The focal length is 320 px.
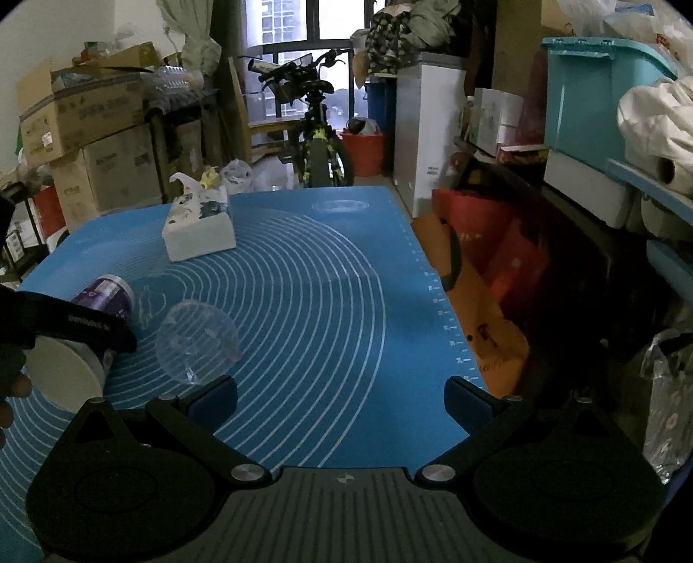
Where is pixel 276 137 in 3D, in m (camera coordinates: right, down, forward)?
(-0.643, -1.484, 2.568)

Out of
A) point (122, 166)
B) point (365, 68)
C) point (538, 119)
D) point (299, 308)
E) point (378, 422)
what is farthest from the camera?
point (365, 68)

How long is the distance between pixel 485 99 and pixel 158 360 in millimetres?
1048

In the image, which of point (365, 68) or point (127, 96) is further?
point (365, 68)

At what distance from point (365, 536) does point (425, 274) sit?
310mm

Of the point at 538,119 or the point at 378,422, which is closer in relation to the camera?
the point at 378,422

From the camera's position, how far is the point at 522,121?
25.67 inches

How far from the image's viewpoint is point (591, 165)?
44.5 centimetres

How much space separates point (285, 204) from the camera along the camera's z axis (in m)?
0.49

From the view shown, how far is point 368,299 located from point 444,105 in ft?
4.15

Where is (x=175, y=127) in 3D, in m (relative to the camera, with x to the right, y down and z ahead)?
(-0.818, -0.832, 1.201)

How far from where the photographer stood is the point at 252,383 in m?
0.22

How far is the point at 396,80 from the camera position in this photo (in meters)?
1.57

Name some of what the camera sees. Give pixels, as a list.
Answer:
- clear plastic cup (195, 342)

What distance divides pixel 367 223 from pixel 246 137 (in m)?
1.73

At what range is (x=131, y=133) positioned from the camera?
0.89 m

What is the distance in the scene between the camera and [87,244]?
43.3cm

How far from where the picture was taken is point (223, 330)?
25.0cm
